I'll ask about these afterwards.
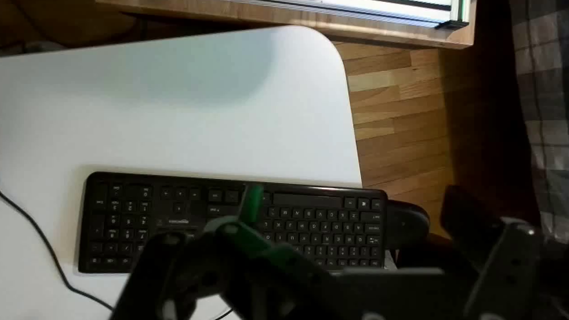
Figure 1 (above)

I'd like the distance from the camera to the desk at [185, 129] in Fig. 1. About 48.8 cm
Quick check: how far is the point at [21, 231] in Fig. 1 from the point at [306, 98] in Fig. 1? About 44.0 cm
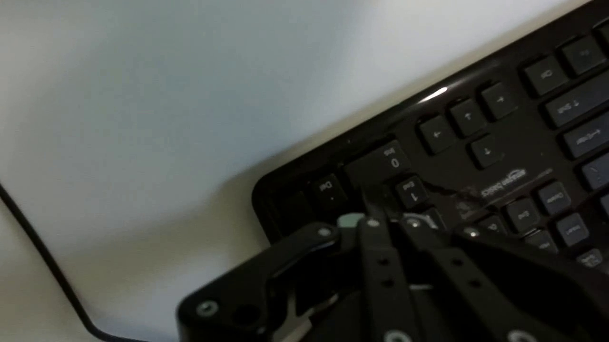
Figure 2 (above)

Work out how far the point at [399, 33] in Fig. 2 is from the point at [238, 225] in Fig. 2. About 14.3 cm
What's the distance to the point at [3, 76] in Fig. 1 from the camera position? About 43.6 cm
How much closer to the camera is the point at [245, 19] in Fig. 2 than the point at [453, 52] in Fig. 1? 119.9 cm
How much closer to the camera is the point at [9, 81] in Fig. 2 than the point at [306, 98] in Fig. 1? 33.5 cm
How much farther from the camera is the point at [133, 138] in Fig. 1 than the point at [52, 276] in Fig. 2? 28.1 cm
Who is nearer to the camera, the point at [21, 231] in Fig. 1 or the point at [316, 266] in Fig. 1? The point at [316, 266] in Fig. 1
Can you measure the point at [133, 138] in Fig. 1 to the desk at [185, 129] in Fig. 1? About 7.3 cm
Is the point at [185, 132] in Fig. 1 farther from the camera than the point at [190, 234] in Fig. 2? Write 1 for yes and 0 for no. 1
